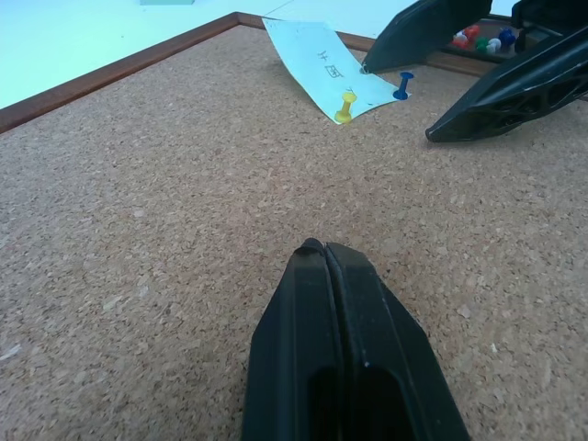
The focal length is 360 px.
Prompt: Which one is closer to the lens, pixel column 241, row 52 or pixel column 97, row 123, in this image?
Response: pixel column 97, row 123

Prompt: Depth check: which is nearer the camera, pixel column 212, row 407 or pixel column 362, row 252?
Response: pixel column 212, row 407

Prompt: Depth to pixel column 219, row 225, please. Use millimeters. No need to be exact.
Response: approx. 123 mm

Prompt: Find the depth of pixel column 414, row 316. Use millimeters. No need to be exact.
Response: approx. 100 mm

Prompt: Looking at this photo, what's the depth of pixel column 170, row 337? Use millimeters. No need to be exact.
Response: approx. 95 mm

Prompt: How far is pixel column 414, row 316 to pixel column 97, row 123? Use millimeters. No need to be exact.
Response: approx. 164 mm

